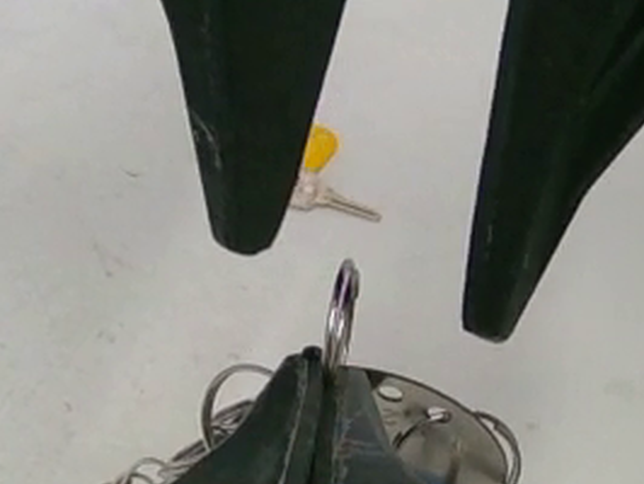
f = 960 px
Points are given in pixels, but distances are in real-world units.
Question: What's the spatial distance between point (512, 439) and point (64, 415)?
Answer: It comes to 7.1 in.

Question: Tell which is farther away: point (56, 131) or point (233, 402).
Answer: I'd go with point (56, 131).

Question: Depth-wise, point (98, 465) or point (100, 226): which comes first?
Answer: Point (98, 465) is in front.

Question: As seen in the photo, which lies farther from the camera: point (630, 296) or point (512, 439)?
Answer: Point (630, 296), I'd say.

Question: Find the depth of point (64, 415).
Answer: The depth is 14.6 in.

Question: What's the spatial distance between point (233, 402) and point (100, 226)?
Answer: Approximately 4.4 in.

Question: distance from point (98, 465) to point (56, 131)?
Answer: 7.4 in or so.

